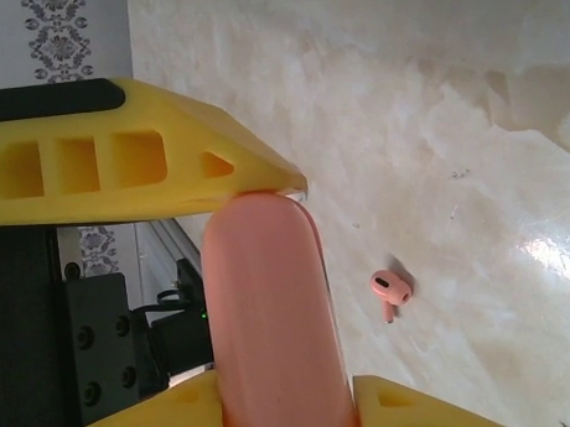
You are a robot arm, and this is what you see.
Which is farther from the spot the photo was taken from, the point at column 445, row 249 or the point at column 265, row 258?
Of the point at column 445, row 249 and the point at column 265, row 258, the one farther from the camera is the point at column 445, row 249.
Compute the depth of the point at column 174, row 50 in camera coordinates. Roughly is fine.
The image puts the point at column 174, row 50 at a depth of 0.47 m.
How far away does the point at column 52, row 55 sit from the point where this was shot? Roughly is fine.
The z-distance from the camera to the point at column 52, row 55 is 0.61 m.
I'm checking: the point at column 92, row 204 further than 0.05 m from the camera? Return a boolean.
True
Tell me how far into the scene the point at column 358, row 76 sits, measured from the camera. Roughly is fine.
The point at column 358, row 76 is at a depth of 0.25 m.
